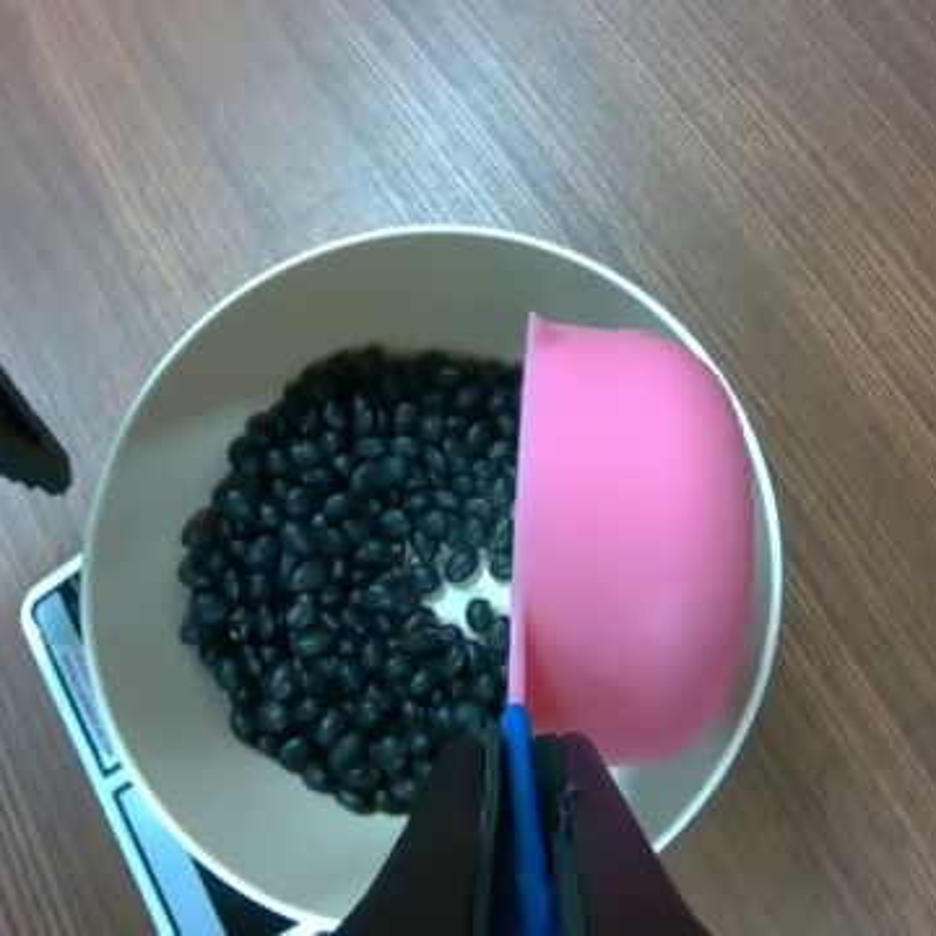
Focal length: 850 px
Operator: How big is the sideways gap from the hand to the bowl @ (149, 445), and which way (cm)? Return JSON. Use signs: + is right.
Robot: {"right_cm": -9.9}
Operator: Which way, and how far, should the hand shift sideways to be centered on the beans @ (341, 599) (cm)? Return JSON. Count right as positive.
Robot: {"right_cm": -5.5}
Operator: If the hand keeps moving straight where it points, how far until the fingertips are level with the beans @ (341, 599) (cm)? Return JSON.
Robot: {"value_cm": 13.4}
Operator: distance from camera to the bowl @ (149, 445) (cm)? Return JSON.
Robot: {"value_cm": 21.9}
